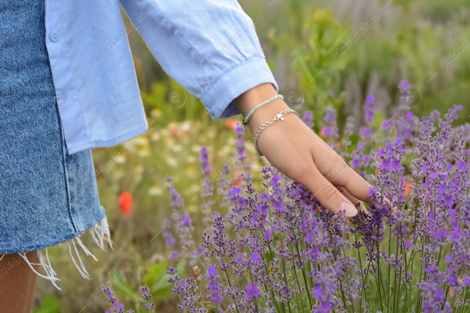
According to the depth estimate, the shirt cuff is seventy-four centimetres from the camera.
